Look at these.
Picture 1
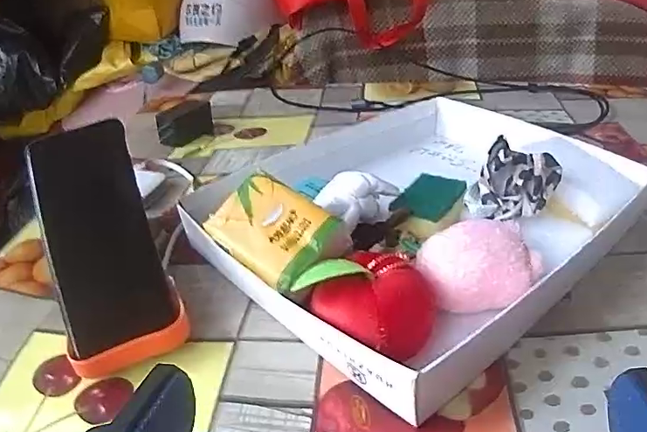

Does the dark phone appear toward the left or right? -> Left
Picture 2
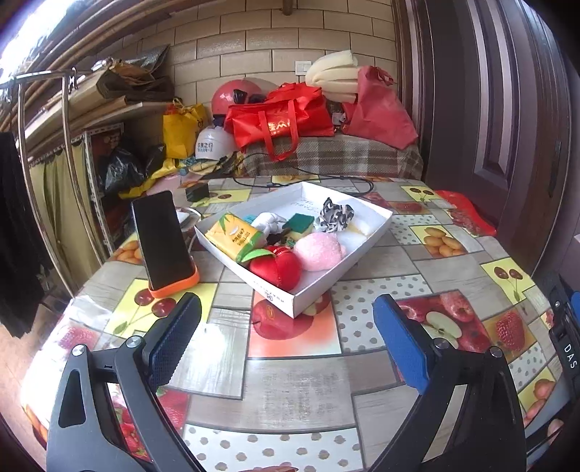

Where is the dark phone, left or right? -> Left
